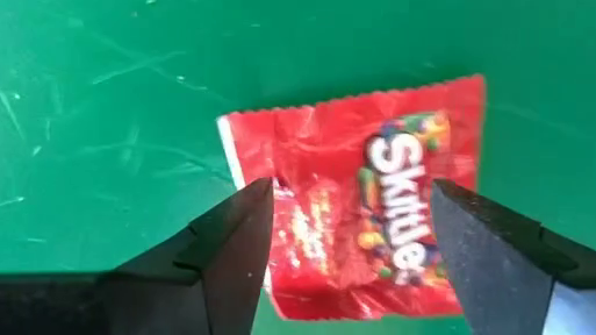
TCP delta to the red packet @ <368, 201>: 0.2 inches right, then 0.1 inches down, then 0.1 inches forward
